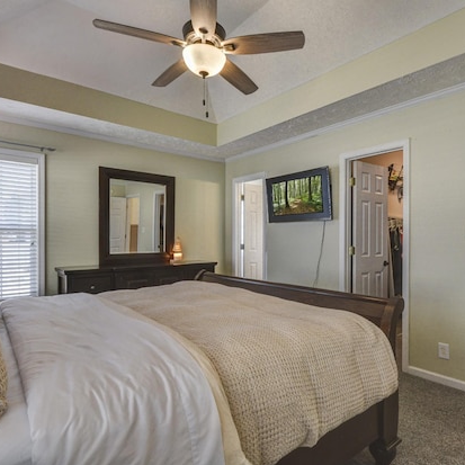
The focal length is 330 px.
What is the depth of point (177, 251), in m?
4.547
